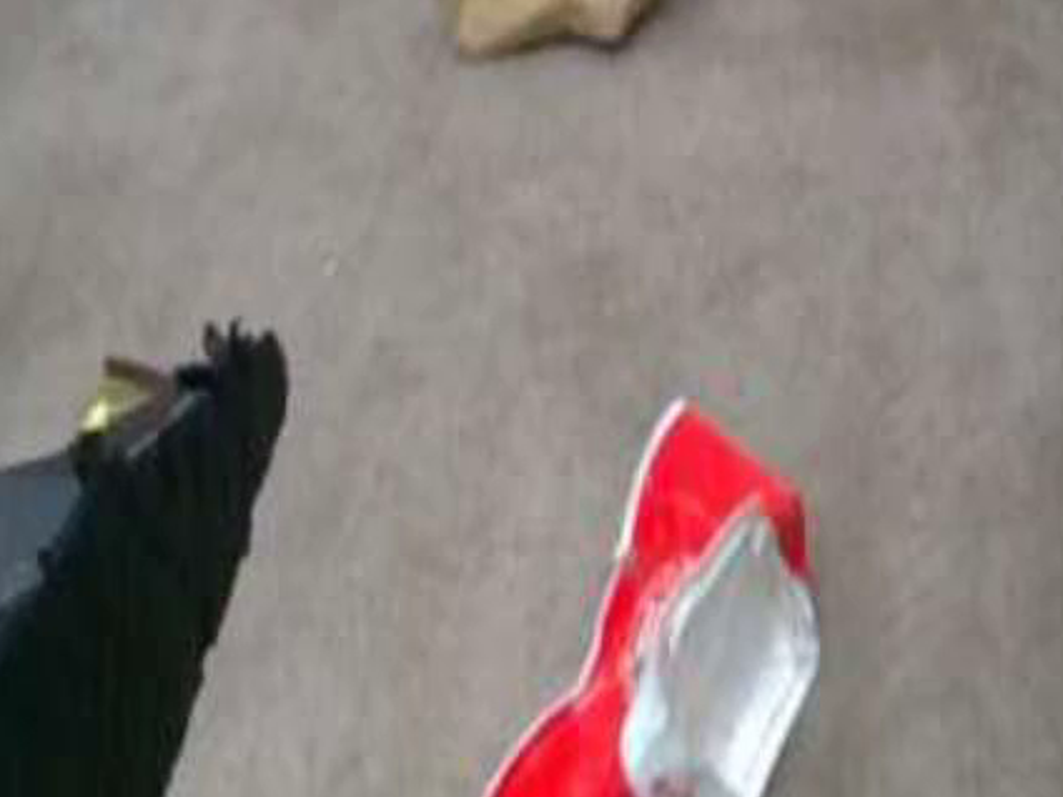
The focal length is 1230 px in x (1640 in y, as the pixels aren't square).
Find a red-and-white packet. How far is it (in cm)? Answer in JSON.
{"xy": [653, 755], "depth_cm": 42.7}
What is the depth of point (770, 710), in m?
0.479
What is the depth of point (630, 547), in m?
0.513
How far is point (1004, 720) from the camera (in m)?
0.473
